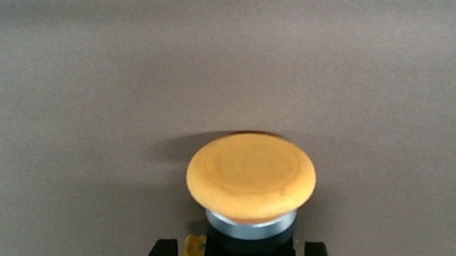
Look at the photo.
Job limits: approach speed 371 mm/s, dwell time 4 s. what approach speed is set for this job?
The approach speed is set to 371 mm/s.
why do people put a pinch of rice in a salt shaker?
The rice soaks up moisture so the salt doesn't clump.
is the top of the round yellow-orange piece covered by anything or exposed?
It's exposed, with nothing on top of it.
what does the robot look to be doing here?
It looks like it's lined up with a round-capped part, maybe to press or grip it, but one frame doesn't settle which.
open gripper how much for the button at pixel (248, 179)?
3.9cm
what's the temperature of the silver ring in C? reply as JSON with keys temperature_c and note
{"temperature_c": null, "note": "can't tell temperature from a photo"}
